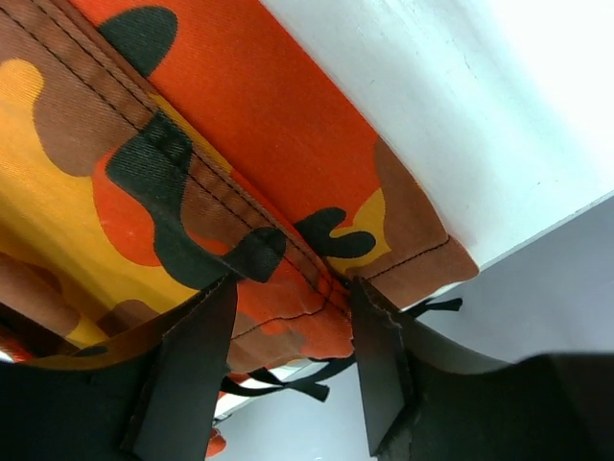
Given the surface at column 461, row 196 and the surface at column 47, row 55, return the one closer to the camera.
The surface at column 47, row 55

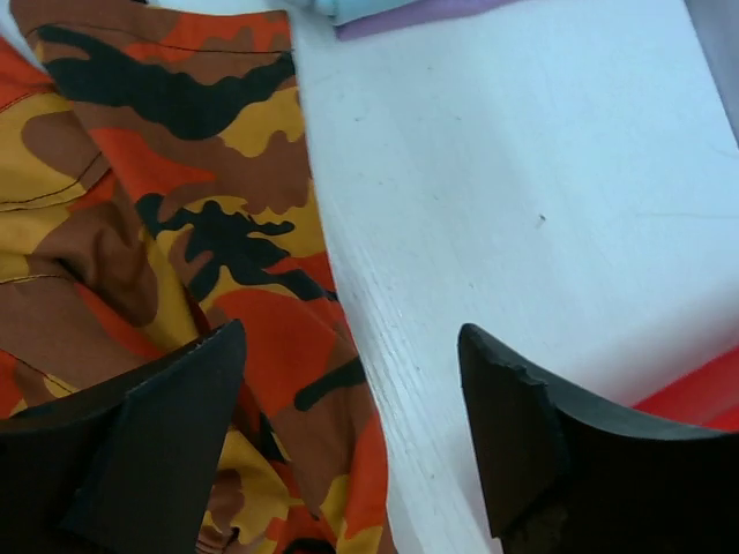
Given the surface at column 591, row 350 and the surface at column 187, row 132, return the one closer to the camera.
The surface at column 187, row 132

